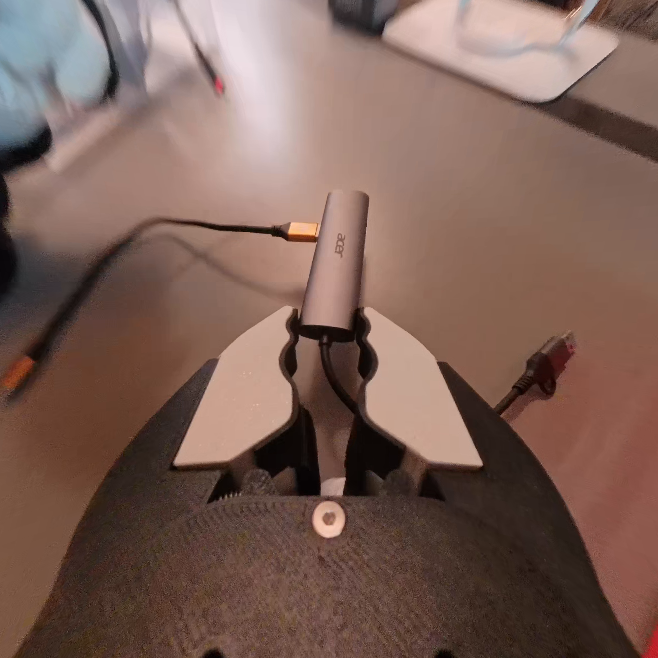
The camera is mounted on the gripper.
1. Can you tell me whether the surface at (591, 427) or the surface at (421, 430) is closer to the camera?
The surface at (421, 430)
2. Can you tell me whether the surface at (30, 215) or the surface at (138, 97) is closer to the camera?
The surface at (30, 215)
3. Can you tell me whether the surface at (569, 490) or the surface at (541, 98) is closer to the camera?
The surface at (569, 490)
